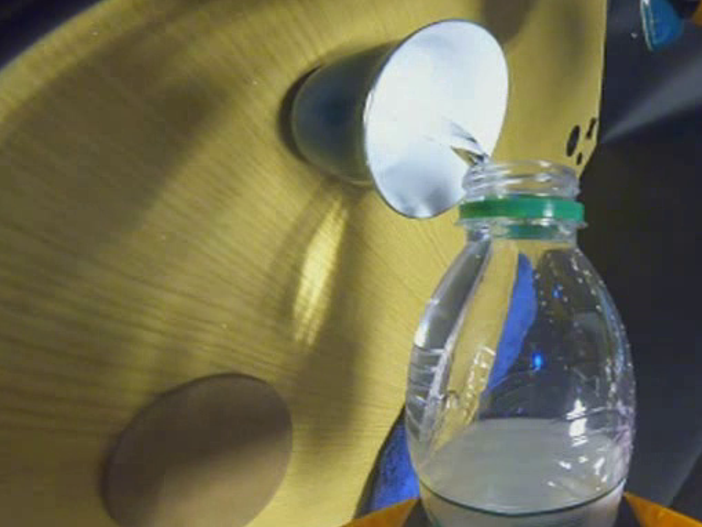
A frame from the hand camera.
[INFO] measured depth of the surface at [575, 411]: 0.087 m
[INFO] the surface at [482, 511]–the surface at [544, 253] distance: 0.073 m
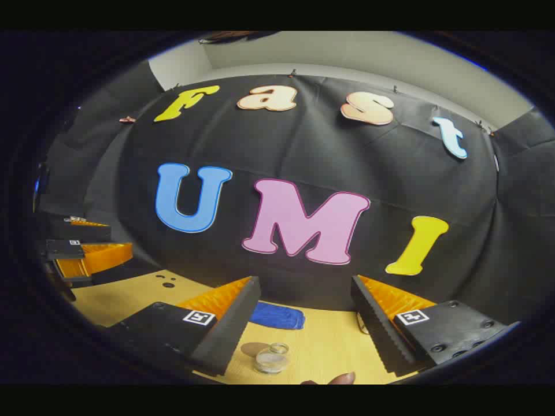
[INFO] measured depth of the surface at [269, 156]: 0.689 m
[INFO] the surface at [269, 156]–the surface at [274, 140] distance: 0.079 m
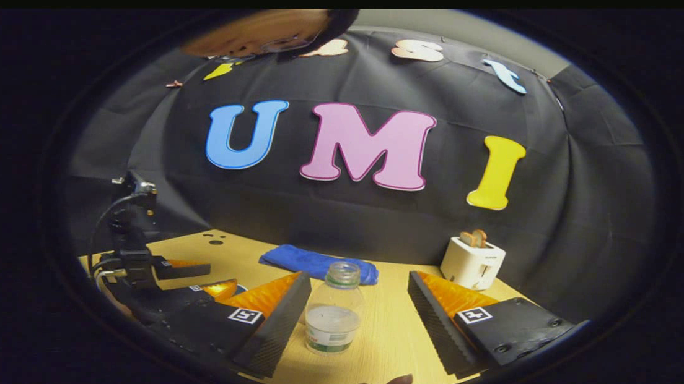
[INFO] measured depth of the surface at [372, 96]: 0.655 m
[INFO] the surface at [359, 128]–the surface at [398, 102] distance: 0.183 m
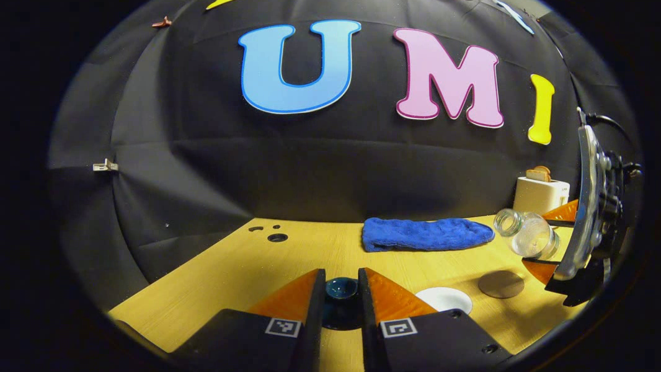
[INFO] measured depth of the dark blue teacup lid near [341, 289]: 0.122 m
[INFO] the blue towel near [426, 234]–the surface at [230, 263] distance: 0.446 m
